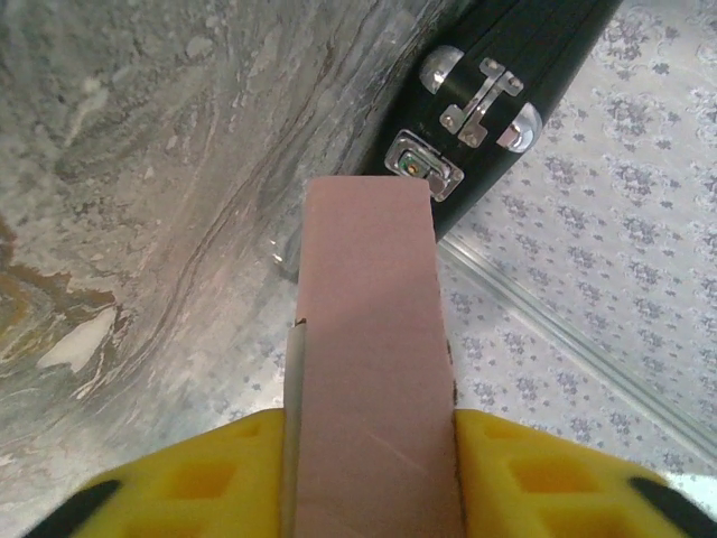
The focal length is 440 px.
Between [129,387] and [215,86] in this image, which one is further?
[129,387]

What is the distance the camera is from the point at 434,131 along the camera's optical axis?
0.703 feet

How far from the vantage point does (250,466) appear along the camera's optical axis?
67mm

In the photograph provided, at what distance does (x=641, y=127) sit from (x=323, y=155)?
1.421 feet

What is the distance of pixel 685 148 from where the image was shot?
449mm

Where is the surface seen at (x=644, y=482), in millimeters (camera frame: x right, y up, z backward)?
(40, -30, -61)

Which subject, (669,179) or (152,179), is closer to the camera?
(152,179)

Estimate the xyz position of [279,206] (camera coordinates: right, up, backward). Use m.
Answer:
(-0.033, 0.024, -0.169)

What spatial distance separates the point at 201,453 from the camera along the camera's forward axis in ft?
0.236

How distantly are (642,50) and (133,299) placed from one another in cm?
47.6

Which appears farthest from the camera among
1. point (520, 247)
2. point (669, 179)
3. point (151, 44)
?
point (520, 247)

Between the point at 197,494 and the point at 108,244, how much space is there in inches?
1.87

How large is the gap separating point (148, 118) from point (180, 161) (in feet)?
0.056

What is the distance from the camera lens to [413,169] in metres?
0.230

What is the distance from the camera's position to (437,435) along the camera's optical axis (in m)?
0.080

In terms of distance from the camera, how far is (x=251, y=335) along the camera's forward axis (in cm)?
34.6

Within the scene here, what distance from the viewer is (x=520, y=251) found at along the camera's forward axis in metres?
0.767
